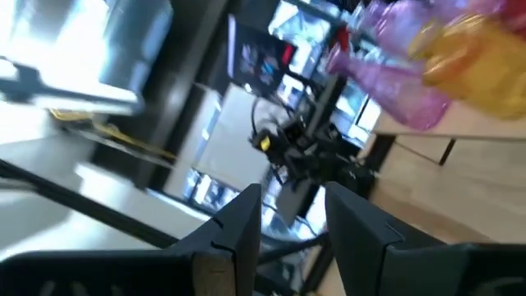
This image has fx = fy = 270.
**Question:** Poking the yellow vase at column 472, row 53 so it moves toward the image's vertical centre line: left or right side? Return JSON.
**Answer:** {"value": "right"}

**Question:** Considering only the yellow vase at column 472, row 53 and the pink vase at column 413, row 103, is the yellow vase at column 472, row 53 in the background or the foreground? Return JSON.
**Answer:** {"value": "the foreground"}

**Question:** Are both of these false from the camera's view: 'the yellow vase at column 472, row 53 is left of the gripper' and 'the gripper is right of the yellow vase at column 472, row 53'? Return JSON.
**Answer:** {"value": "yes"}

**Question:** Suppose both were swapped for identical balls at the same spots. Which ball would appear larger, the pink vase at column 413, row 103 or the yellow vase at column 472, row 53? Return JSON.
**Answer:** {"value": "the yellow vase"}

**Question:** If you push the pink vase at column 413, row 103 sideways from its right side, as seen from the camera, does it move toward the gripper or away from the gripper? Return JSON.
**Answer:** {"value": "toward the gripper"}

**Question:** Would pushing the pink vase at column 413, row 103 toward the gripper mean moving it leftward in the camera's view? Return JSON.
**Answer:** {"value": "yes"}

